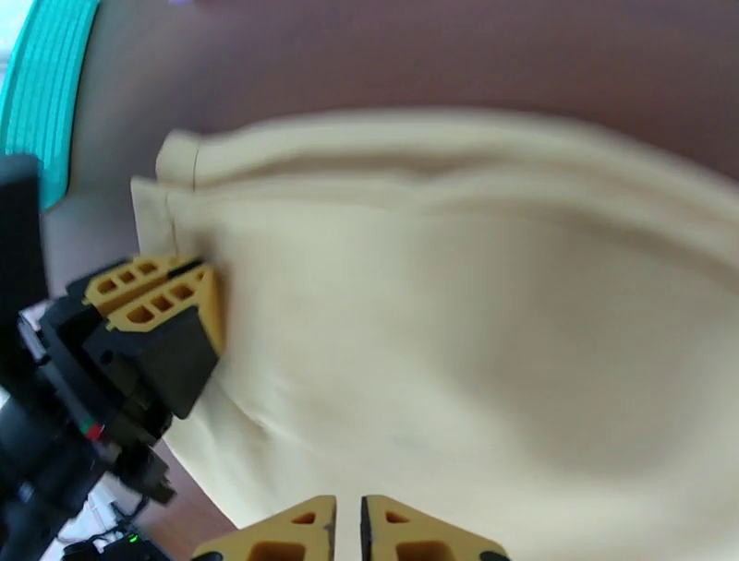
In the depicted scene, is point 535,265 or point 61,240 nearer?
point 535,265

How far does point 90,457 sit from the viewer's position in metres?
0.111

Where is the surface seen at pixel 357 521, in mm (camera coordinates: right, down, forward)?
(-1, 102, 163)

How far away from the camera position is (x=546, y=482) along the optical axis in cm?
11.4

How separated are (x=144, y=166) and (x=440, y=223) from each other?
7.90 inches

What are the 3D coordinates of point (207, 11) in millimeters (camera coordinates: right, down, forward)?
(-91, -177, 164)

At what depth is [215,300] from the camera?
0.168 m

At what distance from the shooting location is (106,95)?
246mm

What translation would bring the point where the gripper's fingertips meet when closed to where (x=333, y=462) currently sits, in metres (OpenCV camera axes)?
(-0.014, 0.021, 0.073)

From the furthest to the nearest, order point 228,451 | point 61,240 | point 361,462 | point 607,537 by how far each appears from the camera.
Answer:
point 61,240 > point 228,451 > point 361,462 > point 607,537

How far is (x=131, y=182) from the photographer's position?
219mm

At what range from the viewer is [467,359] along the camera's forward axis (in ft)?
0.407

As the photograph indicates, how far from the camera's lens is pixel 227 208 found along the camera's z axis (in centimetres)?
16.6

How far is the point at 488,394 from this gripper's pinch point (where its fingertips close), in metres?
0.055

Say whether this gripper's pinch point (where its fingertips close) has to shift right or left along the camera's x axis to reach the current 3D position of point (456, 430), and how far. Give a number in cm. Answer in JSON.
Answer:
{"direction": "right", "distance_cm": 3.2}

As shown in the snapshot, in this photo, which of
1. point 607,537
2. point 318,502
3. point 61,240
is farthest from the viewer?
point 61,240

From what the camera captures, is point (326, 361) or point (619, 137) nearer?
point (619, 137)

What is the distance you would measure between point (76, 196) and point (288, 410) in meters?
0.332

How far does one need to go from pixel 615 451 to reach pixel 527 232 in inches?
3.10

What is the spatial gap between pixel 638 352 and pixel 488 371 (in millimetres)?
52

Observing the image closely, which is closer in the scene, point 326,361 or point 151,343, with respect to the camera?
point 151,343

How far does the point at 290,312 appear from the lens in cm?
15.7

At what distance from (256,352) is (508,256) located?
0.116m

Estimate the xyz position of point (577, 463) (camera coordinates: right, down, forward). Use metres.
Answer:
(0.074, 0.054, 0.108)

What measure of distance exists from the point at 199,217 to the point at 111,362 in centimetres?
8.8

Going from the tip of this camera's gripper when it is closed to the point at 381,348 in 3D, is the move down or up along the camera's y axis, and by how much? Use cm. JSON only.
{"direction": "up", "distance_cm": 3.4}

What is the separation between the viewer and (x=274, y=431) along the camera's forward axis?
0.594 ft
